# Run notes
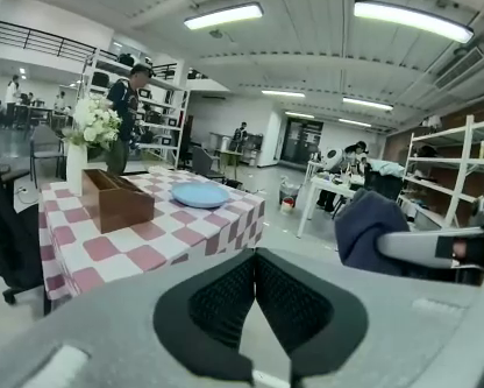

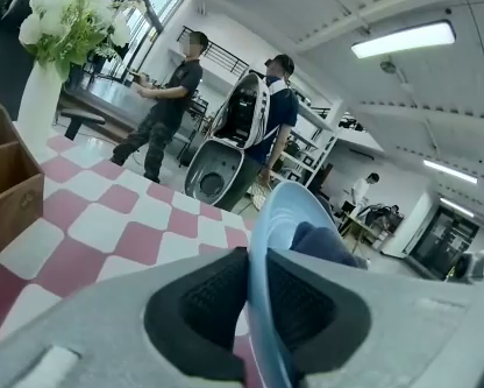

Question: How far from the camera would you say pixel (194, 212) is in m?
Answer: about 0.43m

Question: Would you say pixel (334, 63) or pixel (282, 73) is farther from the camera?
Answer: pixel (334, 63)

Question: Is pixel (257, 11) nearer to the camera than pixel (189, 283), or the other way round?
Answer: pixel (189, 283)

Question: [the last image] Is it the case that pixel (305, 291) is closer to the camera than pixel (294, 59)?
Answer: yes

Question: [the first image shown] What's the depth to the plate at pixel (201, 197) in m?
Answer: about 0.76m

